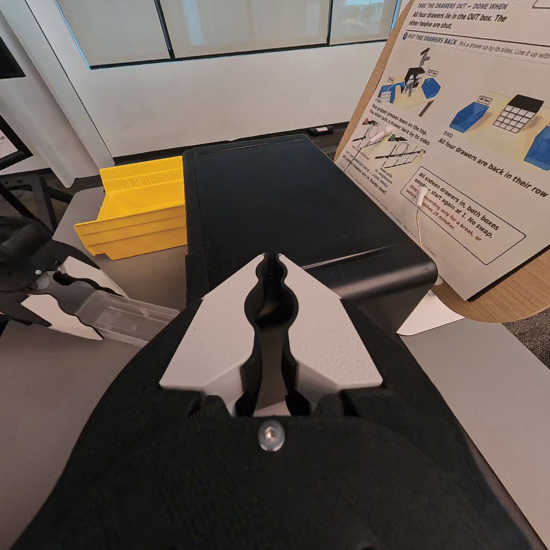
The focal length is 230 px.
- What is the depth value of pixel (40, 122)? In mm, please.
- 1979 mm
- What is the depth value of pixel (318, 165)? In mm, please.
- 247 mm
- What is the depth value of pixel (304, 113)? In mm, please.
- 2699 mm
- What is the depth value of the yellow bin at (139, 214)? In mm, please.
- 405 mm
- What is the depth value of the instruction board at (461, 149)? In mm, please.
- 223 mm
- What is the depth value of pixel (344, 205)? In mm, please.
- 198 mm
